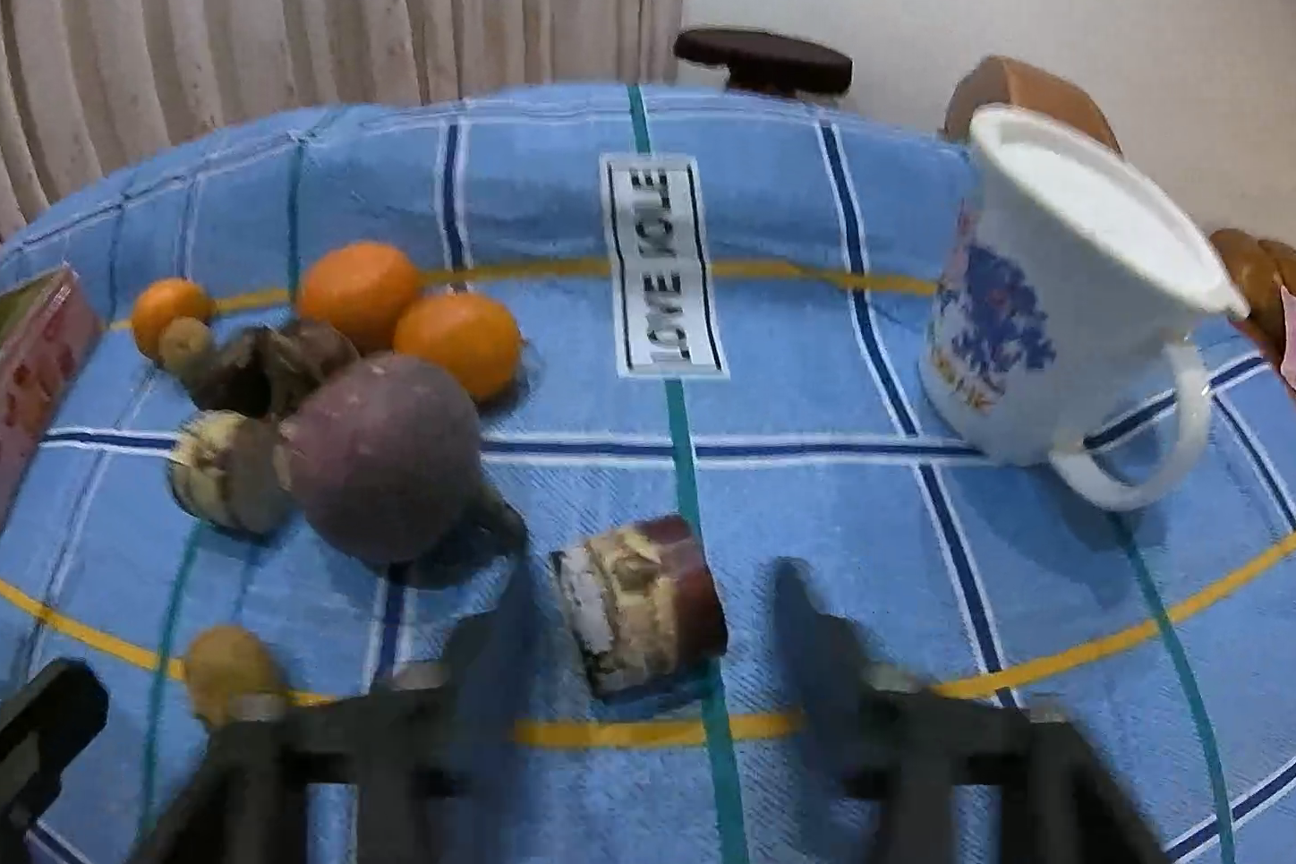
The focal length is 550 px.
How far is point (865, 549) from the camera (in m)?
0.142
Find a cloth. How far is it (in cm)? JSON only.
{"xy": [822, 842], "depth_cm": 9.0}
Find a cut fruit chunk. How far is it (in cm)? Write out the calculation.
Position in the image: (640, 608)
Endpoints: (571, 632), (713, 578)
Size in the image = √((713 - 571)² + (632 - 578)²) = 152 px
Actual size ≈ 2.9 cm
Distance = focal length × actual size / size in the image = 550 × 2.9 / 152 = 10.5 cm
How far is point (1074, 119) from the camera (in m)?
0.708
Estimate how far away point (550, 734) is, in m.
0.105
